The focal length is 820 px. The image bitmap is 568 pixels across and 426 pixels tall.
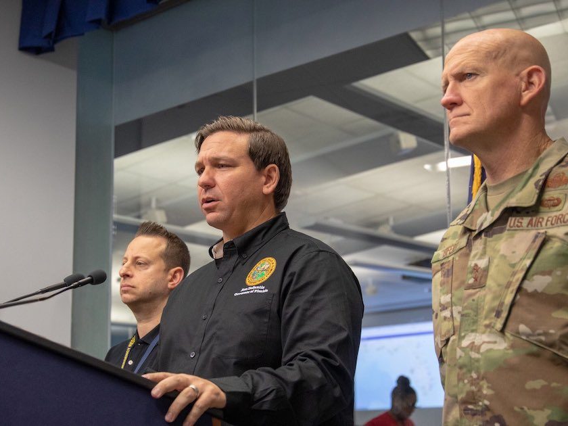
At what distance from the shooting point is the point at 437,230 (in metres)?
3.65

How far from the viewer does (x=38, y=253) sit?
457cm

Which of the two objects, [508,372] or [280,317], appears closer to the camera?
[508,372]

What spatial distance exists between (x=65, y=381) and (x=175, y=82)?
375cm

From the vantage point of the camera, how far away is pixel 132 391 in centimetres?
128

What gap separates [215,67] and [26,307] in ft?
5.55

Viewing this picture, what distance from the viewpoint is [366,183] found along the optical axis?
4.14 m

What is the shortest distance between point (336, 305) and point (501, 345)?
1.19ft

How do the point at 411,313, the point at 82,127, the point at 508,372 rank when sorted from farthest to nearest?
the point at 82,127
the point at 411,313
the point at 508,372

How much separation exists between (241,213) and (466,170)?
181 cm

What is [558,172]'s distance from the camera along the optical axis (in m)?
1.43

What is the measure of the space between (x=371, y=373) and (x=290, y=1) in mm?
2037

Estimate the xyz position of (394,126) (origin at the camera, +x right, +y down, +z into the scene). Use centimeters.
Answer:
(52, -41, 387)

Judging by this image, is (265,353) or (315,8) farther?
(315,8)

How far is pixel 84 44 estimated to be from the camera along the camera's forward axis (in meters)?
5.10

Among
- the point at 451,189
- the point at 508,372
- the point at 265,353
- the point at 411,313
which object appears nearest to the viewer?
the point at 508,372

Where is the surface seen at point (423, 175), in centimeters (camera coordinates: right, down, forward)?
(62, -17, 370)

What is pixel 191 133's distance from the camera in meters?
4.65

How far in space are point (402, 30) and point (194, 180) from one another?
145 centimetres

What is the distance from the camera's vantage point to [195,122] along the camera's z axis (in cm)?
467

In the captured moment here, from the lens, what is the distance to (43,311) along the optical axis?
4.53m

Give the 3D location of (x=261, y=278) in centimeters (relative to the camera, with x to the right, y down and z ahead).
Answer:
(-5, 14, 175)

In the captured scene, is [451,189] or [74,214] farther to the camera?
[74,214]
